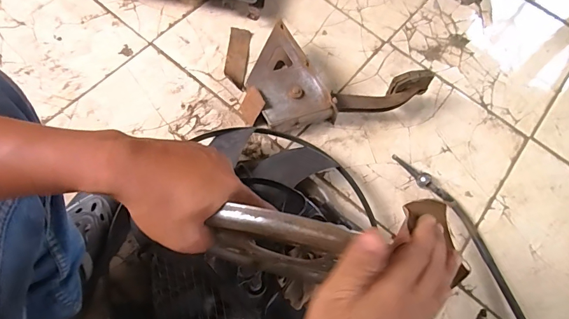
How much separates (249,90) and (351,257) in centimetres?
55.0

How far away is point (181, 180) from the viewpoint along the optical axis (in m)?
0.27

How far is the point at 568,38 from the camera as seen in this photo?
925mm

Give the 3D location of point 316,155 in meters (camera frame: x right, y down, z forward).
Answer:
(0.062, -0.008, 0.712)

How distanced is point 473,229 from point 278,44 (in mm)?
552

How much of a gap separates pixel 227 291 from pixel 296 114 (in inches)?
14.26

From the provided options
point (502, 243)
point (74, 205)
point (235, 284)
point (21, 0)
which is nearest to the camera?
point (235, 284)

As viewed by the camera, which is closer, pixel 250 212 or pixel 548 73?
pixel 250 212

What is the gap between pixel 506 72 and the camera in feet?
2.91

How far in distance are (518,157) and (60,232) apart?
2.860 feet

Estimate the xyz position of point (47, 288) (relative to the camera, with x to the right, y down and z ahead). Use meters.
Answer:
(-0.317, 0.173, 0.491)

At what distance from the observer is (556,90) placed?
0.87 m

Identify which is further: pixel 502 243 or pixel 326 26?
pixel 326 26

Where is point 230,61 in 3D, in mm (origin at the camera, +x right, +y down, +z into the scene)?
(-122, -223, 833)

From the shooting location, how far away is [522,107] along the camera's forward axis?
851 millimetres

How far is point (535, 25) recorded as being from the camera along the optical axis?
94.7 cm

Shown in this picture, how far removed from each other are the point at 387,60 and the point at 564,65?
43.4 centimetres

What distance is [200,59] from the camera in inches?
32.81

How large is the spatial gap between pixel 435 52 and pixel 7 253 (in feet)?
3.00

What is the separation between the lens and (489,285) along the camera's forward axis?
69.5 centimetres

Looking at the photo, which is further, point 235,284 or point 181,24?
point 181,24

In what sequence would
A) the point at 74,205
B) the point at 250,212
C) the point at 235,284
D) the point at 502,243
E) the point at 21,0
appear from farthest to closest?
the point at 21,0 → the point at 502,243 → the point at 74,205 → the point at 235,284 → the point at 250,212

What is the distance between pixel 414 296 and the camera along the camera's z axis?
0.26 m
